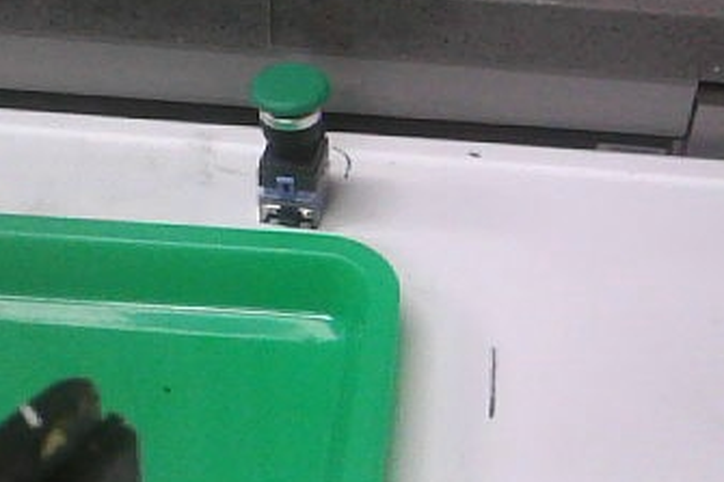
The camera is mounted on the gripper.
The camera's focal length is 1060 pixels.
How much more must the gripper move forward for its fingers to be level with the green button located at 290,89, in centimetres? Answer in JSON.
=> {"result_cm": 37.5}
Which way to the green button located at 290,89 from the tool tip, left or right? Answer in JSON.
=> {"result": "left"}
